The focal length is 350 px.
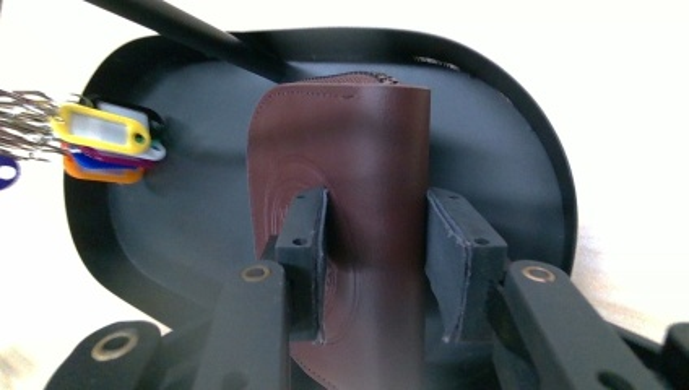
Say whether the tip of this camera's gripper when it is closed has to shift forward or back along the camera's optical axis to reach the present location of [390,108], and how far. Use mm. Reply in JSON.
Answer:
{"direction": "back", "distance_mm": 22}

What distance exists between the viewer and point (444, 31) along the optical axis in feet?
0.49

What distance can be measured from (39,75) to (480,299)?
40.8 centimetres

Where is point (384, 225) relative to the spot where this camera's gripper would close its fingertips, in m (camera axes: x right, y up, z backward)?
(0.002, 0.000, 0.018)

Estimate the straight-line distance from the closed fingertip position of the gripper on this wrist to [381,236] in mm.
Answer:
18

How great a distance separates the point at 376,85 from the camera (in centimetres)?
9.0

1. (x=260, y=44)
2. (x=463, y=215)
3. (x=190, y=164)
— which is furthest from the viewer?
(x=190, y=164)

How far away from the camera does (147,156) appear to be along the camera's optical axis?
216mm

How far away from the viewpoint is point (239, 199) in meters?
0.20

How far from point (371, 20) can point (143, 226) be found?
196mm

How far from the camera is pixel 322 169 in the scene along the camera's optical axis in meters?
0.11

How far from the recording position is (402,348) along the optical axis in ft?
0.33

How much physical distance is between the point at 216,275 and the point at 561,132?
0.19 m

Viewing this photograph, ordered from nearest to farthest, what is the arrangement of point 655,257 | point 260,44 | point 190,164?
point 655,257, point 260,44, point 190,164

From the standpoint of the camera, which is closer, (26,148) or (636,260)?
(636,260)

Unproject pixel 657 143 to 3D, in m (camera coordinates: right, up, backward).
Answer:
(0.104, 0.017, -0.116)

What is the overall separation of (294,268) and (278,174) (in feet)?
0.22

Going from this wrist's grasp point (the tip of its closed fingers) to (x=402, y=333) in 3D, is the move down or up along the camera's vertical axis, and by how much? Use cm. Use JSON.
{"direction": "down", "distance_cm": 3.1}

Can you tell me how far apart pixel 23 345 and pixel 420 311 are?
384 mm

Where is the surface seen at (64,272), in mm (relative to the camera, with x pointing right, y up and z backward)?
(-228, -62, -286)

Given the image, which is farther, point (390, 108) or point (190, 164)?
point (190, 164)

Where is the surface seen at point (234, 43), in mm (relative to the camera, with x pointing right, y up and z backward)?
(-49, 69, -158)

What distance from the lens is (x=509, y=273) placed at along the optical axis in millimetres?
71

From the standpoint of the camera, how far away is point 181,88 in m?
0.23

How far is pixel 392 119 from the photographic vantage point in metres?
0.09
